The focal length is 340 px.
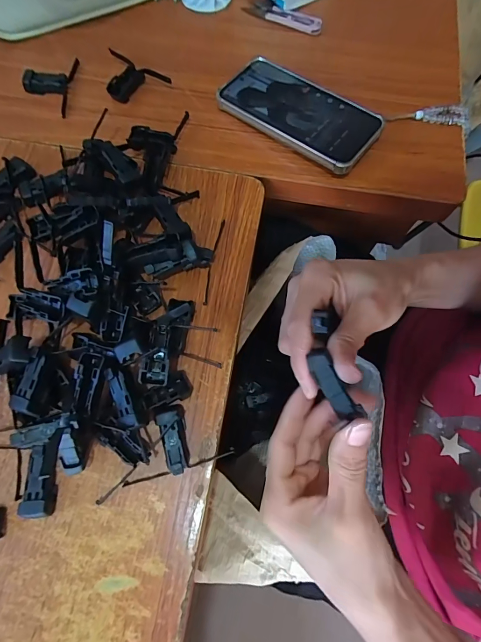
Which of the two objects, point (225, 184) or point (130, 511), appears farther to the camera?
point (225, 184)

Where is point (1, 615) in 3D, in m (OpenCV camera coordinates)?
(-0.163, 0.200, 0.230)

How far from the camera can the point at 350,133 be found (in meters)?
0.336

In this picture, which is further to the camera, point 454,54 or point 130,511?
point 454,54

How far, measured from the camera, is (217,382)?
0.281 meters

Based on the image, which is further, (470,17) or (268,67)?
(470,17)

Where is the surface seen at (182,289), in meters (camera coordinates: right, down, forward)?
(-0.053, -0.029, 0.307)

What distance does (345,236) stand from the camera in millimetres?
461

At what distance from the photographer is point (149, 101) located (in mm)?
377

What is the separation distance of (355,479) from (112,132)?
15.36 inches

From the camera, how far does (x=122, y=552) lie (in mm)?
242

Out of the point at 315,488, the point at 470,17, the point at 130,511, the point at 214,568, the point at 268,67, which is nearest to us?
the point at 315,488

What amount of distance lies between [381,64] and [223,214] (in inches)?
10.95

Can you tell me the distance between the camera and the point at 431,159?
0.354m

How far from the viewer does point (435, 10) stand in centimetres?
43.2

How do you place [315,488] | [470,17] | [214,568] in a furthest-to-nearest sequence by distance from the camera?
[470,17], [214,568], [315,488]

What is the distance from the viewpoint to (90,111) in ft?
1.218

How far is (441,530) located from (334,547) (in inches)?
4.61

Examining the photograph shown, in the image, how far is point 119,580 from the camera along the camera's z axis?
23.7 cm

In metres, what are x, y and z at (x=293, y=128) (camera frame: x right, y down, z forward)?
(0.054, -0.196, 0.343)

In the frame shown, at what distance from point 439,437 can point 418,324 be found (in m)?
0.108

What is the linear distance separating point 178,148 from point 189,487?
32.4 cm

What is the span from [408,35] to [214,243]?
0.358m
